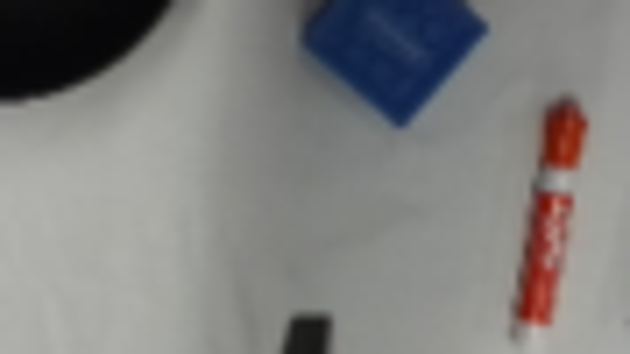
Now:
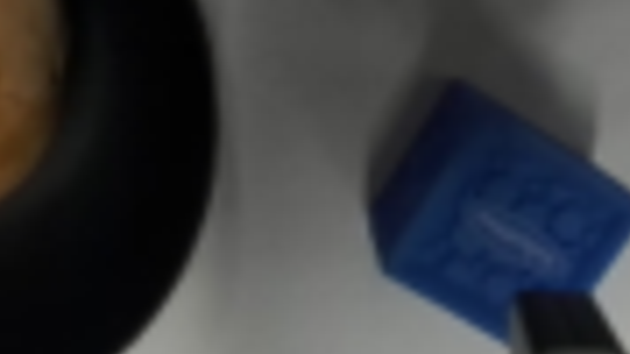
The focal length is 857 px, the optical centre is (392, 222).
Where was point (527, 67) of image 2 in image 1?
out of view
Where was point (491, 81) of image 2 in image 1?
out of view
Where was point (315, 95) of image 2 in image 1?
out of view
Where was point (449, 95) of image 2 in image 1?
out of view
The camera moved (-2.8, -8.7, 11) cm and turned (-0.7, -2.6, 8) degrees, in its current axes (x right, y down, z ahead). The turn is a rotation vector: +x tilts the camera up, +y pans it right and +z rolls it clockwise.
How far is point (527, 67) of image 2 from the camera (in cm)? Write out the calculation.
In image 1: out of view, so can't triangulate
Depth by eye ≈ 27.9 cm
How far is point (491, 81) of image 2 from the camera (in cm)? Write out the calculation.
In image 1: out of view, so can't triangulate
Depth by eye ≈ 27.9 cm
